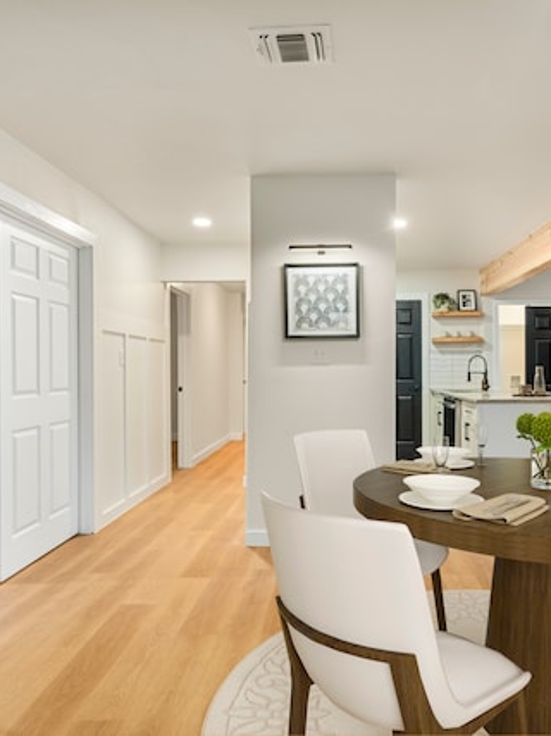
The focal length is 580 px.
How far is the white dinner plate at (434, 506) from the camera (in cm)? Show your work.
Edge pixels: (398, 498), (481, 501)
Actual size ≈ 23.6 cm
Size in pixels = √((481 − 398)² + (501 − 498)²) = 83 px
Distance = focal length × actual size / size in pixels = 580 × 23.6 / 83 = 164.9 cm
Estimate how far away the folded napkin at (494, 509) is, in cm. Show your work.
Edge pixels: (459, 507), (543, 513)
Actual size ≈ 22.1 cm
Size in pixels = √((543 − 459)² + (513 − 507)²) = 84 px
Distance = focal length × actual size / size in pixels = 580 × 22.1 / 84 = 152.6 cm
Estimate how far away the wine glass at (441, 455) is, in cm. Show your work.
Edge pixels: (439, 445), (439, 471)
Actual size ≈ 10.1 cm
Size in pixels = 471 − 445 = 26 px
Distance = focal length × actual size / size in pixels = 580 × 10.1 / 26 = 225.3 cm
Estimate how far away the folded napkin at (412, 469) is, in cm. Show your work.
Edge pixels: (378, 467), (434, 466)
Actual size ≈ 21.5 cm
Size in pixels = √((434 − 378)² + (467 − 466)²) = 56 px
Distance = focal length × actual size / size in pixels = 580 × 21.5 / 56 = 222.7 cm
